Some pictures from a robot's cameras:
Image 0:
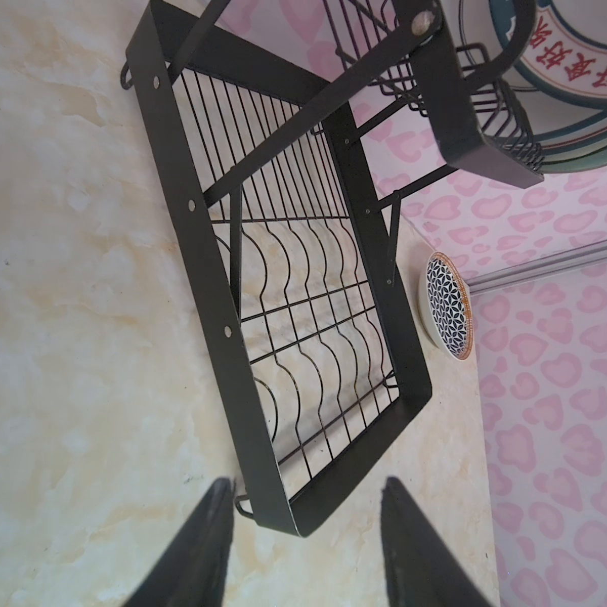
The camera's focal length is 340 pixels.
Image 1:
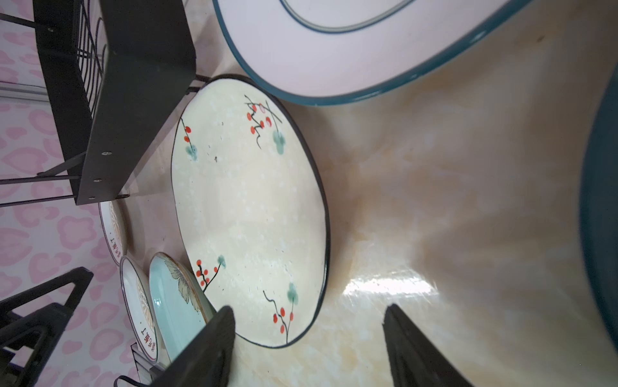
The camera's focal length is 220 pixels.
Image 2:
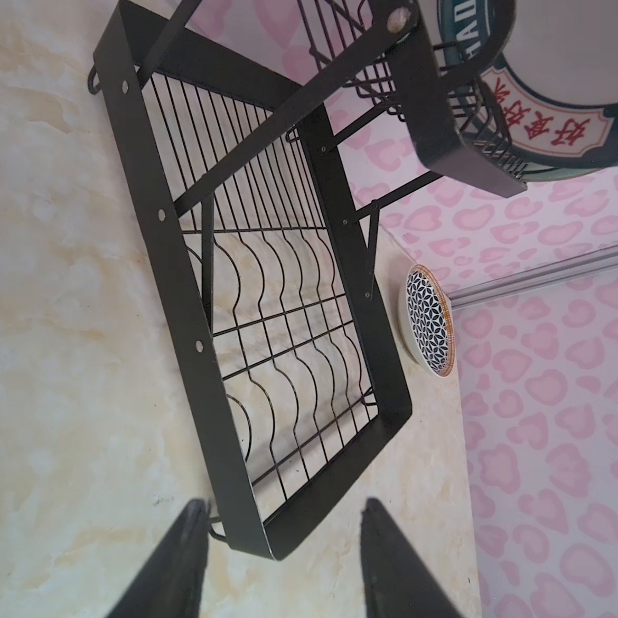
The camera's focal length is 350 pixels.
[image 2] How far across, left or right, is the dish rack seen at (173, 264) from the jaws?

Something like 0.082 meters to the left.

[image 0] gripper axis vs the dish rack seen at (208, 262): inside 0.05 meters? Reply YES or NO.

NO

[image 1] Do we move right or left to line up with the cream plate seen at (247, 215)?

Going by the photo, left.

